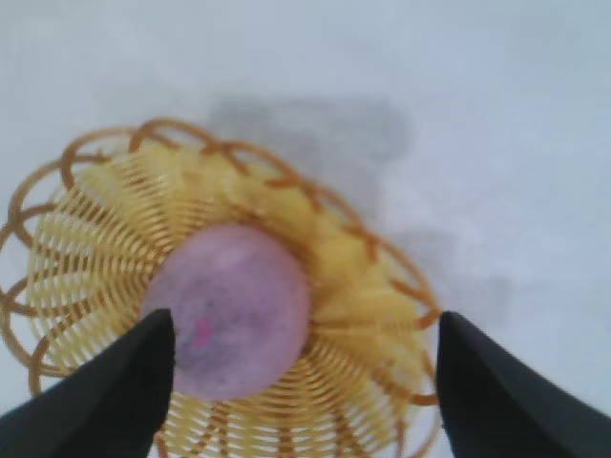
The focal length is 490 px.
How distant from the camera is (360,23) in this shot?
0.611ft

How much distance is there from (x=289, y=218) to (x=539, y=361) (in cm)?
11.9

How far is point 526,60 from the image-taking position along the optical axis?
0.186 metres

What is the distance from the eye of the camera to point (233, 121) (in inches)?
7.62

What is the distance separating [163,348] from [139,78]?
0.122 metres

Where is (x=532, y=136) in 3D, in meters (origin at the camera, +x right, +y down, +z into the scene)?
(0.086, -0.031, 0.190)

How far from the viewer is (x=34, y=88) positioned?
0.194 meters

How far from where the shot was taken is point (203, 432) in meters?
0.191

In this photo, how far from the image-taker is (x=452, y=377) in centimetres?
11.1

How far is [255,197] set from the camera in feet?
0.614

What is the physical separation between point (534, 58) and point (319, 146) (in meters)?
0.087

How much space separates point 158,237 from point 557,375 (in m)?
0.170

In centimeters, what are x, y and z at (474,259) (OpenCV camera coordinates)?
(6.6, 1.6, 19.8)

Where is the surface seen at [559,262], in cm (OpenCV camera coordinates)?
(10.0, 1.8, 19.7)

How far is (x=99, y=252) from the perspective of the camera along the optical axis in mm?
187

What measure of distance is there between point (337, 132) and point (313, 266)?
54 millimetres

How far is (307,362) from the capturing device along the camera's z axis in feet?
0.646

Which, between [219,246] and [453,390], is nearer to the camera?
[453,390]

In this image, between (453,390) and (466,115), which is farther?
(466,115)

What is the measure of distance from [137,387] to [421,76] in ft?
0.486

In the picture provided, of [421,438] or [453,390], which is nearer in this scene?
[453,390]
